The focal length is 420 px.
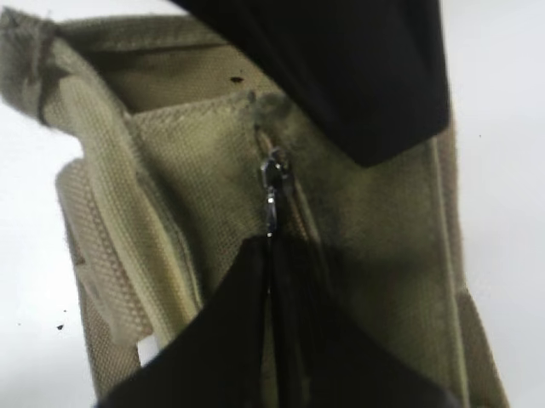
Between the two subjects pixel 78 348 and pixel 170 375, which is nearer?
pixel 170 375

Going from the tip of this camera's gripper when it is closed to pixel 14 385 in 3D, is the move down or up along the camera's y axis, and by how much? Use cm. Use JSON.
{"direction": "down", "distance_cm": 10.1}

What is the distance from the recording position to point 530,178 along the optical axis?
0.29 meters

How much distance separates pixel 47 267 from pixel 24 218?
0.04m

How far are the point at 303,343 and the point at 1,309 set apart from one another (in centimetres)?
27.5

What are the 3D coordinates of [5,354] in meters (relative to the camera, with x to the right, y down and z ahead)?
(-0.173, 0.107, 0.270)

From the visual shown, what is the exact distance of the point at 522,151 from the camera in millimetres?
290

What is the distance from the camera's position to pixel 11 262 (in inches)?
10.82

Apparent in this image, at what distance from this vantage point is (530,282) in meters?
0.29

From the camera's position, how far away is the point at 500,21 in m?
0.30

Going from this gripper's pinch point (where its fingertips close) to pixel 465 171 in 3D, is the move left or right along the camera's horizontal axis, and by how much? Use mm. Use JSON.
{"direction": "right", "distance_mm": 131}

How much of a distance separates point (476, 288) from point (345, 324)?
0.24 meters

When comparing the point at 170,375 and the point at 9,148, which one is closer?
the point at 170,375

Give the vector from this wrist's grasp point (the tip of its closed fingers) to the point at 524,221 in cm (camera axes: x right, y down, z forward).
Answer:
(17.1, -0.3, 16.5)

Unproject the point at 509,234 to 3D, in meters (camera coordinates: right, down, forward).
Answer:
(0.159, 0.031, 0.285)

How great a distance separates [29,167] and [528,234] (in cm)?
33.9

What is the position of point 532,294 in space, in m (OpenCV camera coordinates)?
(0.177, 0.073, 0.288)

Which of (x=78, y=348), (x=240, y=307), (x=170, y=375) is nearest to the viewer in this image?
(x=170, y=375)

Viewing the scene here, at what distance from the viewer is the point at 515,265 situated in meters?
0.28

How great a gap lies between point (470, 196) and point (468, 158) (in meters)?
0.03

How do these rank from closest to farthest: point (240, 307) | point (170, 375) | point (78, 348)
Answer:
point (170, 375), point (240, 307), point (78, 348)

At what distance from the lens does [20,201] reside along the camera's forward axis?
0.28m

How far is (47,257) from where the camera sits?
10.90 inches

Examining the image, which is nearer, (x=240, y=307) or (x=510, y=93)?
(x=240, y=307)

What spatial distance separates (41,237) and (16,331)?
0.06 m

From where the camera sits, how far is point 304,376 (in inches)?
2.46

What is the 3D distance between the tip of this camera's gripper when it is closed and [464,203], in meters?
0.21
